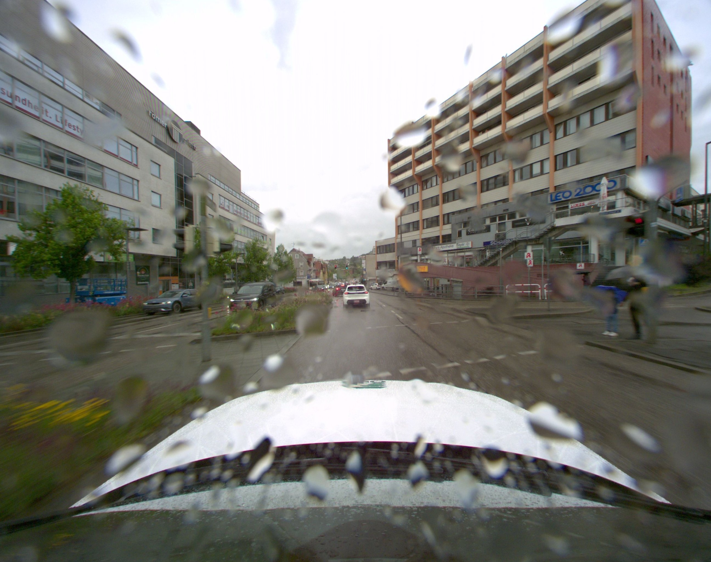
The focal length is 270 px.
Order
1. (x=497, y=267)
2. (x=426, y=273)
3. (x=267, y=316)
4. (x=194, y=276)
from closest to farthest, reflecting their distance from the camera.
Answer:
(x=267, y=316)
(x=497, y=267)
(x=426, y=273)
(x=194, y=276)

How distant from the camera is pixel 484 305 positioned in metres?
16.1

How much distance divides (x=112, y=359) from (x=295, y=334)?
13.9 ft

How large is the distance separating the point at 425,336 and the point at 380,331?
146 cm

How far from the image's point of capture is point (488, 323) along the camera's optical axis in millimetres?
9748

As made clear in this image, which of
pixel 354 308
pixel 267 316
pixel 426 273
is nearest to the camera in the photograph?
pixel 267 316

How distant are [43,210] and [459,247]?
4179 centimetres

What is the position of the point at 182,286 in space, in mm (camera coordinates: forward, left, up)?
(38280, 25559, -1011)

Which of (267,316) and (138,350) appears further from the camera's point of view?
(267,316)

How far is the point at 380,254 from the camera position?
2492 inches

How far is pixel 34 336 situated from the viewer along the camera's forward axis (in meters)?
12.0

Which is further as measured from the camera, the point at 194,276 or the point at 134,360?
the point at 194,276

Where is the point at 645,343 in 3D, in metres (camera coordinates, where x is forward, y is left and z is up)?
(5.80, -6.21, -1.37)

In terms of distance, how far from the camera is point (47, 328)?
12.5 meters

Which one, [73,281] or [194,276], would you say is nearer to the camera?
[73,281]

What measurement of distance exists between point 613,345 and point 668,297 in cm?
1597

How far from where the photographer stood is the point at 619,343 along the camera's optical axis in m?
5.90

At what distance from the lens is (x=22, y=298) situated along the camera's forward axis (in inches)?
792

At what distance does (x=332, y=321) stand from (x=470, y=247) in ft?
98.0

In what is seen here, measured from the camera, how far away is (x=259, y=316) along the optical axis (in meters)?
8.59

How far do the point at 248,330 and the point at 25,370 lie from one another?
14.3 feet

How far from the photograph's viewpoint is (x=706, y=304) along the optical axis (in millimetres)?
11811

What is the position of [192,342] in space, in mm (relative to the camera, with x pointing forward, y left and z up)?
(7683, 4839, -1786)
